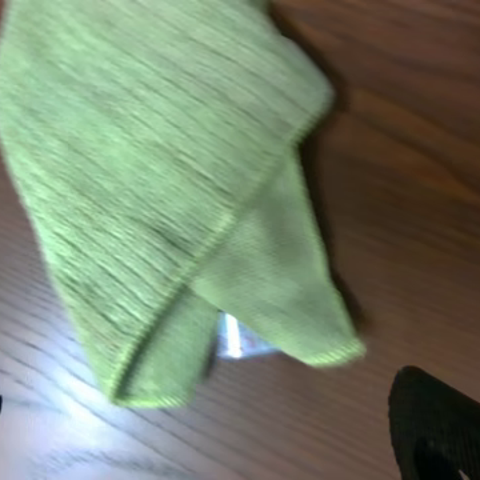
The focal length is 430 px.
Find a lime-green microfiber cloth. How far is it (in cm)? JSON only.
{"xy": [159, 99], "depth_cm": 19.7}
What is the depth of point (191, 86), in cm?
19.4
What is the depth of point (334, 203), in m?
0.212
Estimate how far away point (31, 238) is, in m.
0.238
